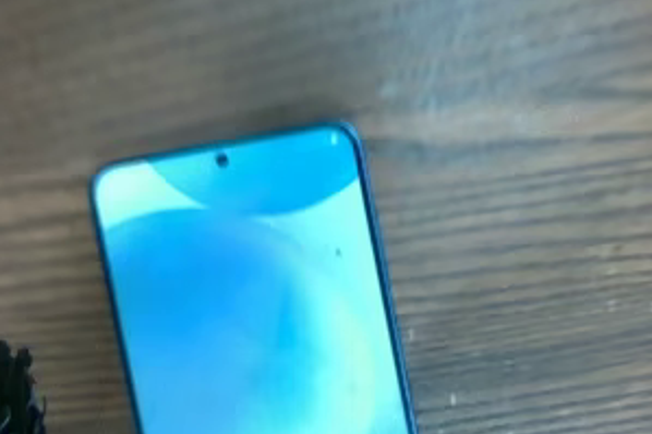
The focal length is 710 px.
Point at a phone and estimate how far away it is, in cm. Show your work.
Position in the image: (236, 225)
Opposite edges: (129, 378), (395, 328)
Size in pixels = sqrt((395 - 129)^2 + (378 - 328)^2) = 271 px
Physical size ≈ 7.3 cm
Distance from the camera = focal length * physical size / size in pixels = 710 * 7.3 / 271 = 19.1 cm
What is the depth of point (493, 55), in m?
0.204
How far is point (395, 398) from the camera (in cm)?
19.3
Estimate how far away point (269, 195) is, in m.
0.192
